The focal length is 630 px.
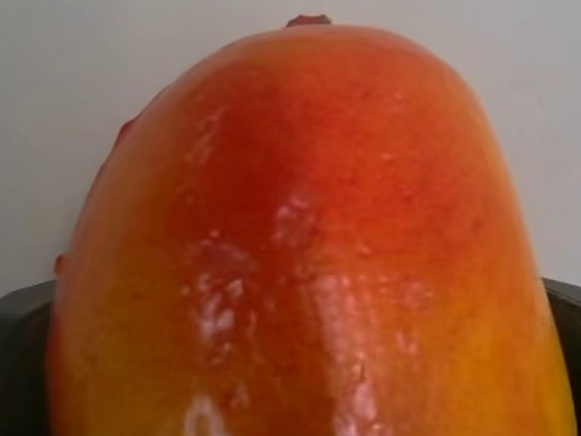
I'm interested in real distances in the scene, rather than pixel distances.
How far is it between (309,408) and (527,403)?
2.3cm

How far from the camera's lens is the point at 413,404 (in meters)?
0.056

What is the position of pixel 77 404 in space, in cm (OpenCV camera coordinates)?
(-2.1, 1.9, 6.1)

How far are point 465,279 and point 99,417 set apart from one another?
38mm

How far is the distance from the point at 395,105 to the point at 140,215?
1.13 inches

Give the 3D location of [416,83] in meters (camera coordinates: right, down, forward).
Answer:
(0.014, -0.015, 0.073)

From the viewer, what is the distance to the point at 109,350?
5.9cm

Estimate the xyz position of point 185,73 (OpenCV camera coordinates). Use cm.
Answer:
(-1.3, -1.7, 7.5)

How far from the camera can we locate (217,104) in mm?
65

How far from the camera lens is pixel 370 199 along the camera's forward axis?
0.060 m

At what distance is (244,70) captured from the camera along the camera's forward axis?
0.220ft

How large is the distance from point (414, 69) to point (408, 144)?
0.059 ft

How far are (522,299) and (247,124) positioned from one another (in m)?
0.034

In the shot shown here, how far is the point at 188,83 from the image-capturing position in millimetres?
71

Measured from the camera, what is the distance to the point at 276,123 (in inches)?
2.43

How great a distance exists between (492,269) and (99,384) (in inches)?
1.60

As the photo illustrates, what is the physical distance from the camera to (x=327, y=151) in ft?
0.200

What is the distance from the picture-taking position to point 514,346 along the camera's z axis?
0.205 ft
